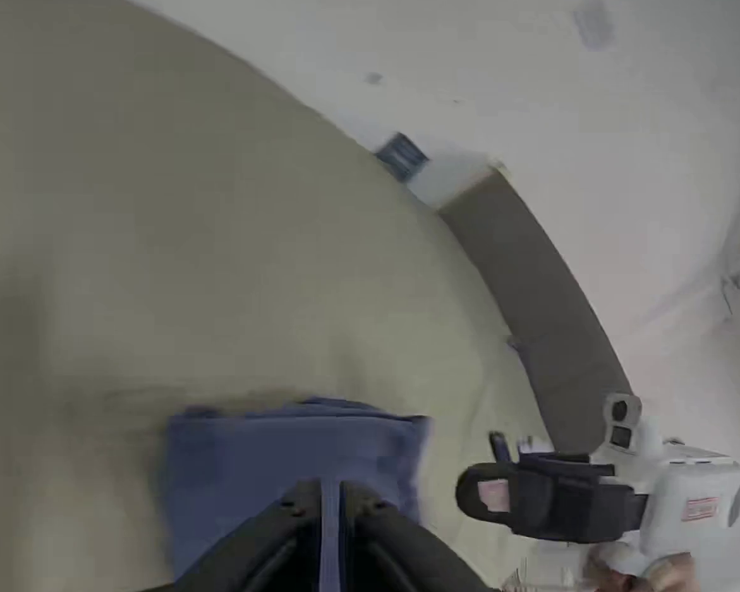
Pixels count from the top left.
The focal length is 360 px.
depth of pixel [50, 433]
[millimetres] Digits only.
127
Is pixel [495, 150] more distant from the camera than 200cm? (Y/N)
N.
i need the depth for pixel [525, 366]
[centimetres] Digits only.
99.5
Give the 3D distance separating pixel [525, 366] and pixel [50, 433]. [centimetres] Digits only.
108.3
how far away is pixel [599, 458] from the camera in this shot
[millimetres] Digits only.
201
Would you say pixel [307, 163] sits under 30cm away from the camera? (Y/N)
N.
